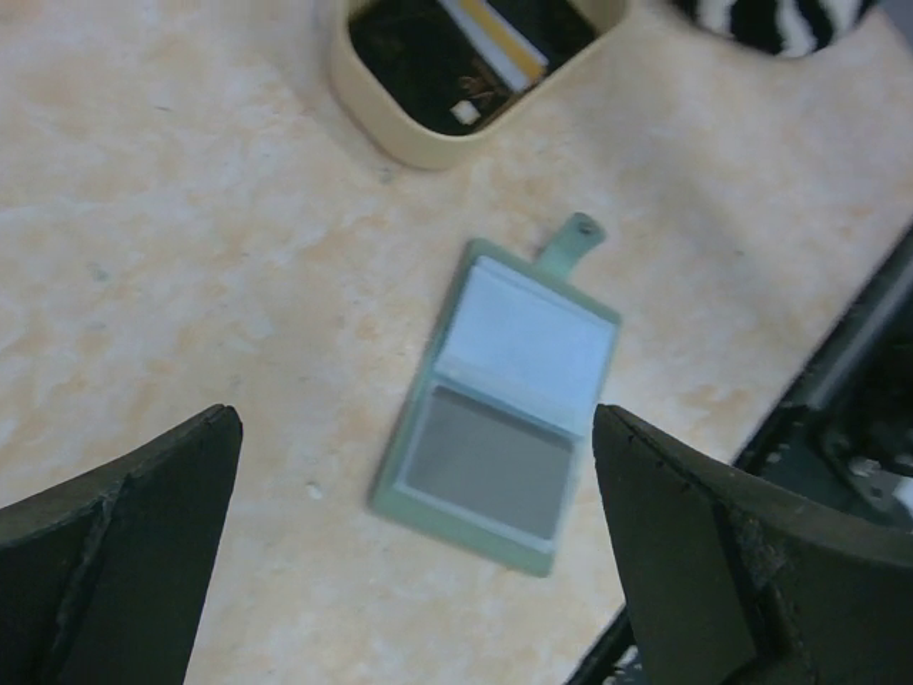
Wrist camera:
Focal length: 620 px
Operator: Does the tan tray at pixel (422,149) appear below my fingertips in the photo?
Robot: no
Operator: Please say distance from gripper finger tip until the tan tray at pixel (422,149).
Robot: approx. 20.6 centimetres
